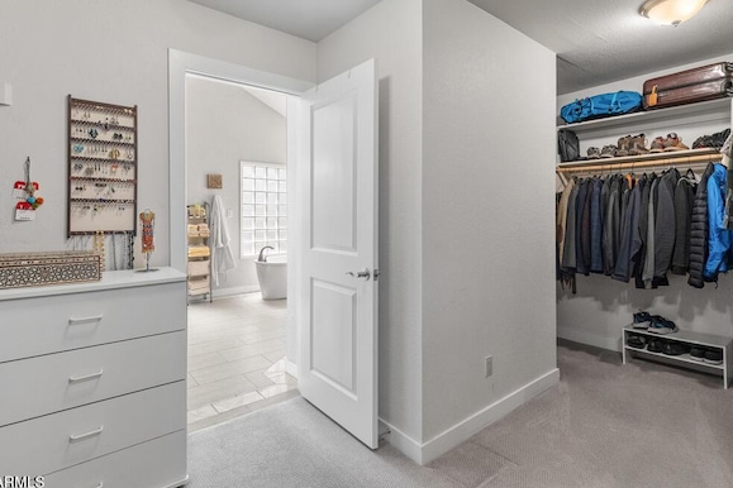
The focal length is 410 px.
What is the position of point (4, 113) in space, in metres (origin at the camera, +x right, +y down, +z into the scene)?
(-1.59, -0.58, 1.74)

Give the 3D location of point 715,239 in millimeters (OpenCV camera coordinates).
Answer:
(2423, -33, 2876)

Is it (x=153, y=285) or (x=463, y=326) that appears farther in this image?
(x=463, y=326)

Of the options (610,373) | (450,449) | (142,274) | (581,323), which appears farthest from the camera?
(581,323)

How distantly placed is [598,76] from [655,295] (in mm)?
1966

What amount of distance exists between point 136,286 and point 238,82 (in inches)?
54.3

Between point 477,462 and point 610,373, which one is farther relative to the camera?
point 610,373

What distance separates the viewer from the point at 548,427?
2.45 meters

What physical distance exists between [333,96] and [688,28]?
7.70 feet

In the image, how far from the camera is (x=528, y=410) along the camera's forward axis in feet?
8.78

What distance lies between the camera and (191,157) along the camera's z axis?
19.1 ft

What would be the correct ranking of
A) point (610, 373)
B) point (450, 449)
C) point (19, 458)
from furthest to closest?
point (610, 373)
point (450, 449)
point (19, 458)

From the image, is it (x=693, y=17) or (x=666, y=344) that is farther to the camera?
(x=666, y=344)

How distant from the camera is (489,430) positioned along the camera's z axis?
244cm

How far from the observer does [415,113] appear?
6.83 ft

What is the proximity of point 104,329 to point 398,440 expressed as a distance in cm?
155

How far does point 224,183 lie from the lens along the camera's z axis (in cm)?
621

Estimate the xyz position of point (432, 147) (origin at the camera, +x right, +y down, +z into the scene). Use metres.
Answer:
(0.34, -0.51, 2.12)

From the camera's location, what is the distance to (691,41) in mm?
2835

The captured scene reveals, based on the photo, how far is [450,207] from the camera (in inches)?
88.0

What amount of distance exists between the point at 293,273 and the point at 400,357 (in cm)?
122

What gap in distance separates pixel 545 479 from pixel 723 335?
2390 mm

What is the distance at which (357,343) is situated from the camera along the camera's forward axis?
2.26 m
